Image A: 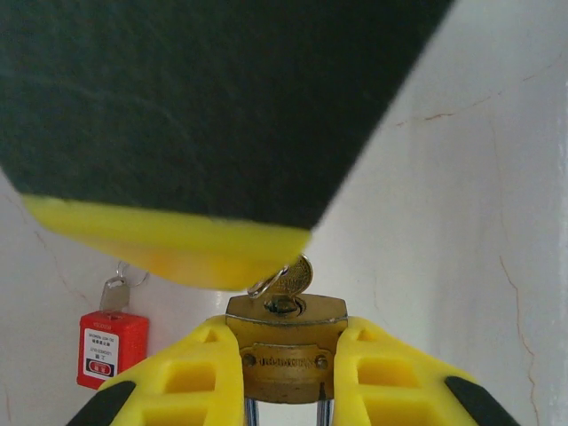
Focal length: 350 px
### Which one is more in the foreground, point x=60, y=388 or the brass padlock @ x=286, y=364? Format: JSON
{"result": "brass padlock @ x=286, y=364"}

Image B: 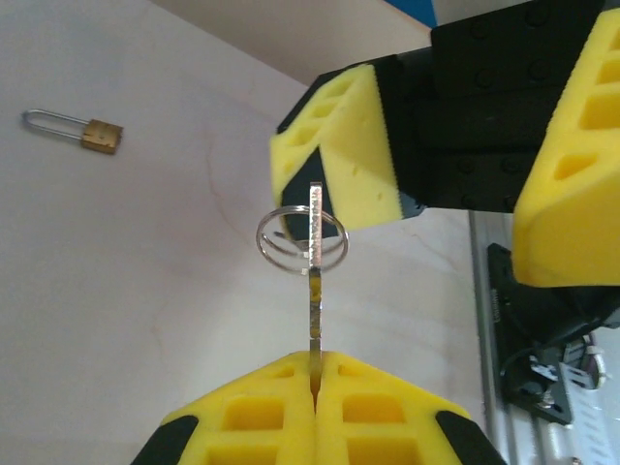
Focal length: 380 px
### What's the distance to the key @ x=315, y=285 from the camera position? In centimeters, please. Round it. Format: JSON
{"result_cm": 8}

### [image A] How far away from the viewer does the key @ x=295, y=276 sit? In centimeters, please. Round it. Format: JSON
{"result_cm": 9}

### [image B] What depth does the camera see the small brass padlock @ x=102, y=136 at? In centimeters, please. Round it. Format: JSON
{"result_cm": 32}

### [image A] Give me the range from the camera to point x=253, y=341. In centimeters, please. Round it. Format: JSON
{"result_cm": 8}

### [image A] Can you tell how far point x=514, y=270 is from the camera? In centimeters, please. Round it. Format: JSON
{"result_cm": 17}

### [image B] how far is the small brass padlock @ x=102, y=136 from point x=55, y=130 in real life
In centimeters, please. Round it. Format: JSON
{"result_cm": 4}

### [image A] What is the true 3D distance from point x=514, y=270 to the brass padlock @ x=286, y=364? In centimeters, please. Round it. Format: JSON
{"result_cm": 14}

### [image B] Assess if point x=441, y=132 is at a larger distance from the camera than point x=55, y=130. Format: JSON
{"result": false}

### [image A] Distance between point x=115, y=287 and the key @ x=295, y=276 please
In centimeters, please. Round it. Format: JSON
{"result_cm": 19}

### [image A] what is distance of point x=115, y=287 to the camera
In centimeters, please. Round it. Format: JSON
{"result_cm": 24}

